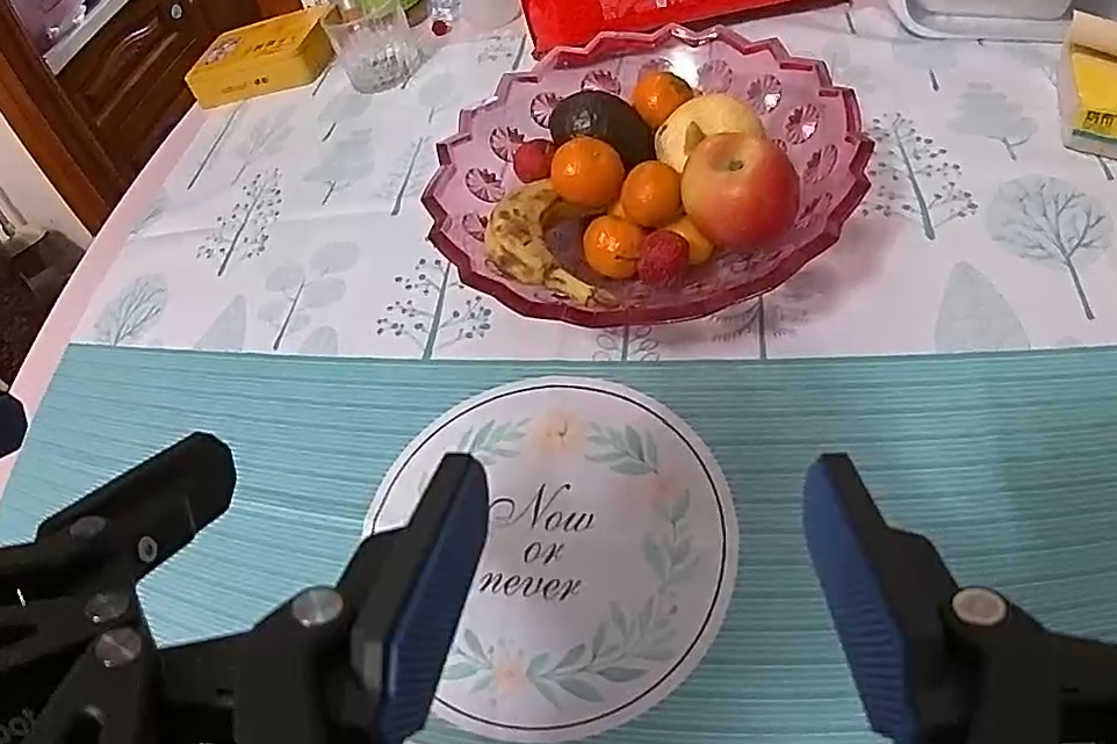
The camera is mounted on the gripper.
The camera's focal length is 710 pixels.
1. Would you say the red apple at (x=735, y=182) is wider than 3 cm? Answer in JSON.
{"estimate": true}
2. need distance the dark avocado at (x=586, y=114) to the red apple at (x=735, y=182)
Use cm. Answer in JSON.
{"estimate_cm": 13.3}
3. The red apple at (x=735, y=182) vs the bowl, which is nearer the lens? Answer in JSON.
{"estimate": "red apple"}
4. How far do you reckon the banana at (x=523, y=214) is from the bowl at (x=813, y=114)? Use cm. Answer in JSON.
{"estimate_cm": 20.1}
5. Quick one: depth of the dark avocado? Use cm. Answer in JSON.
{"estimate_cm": 46.7}
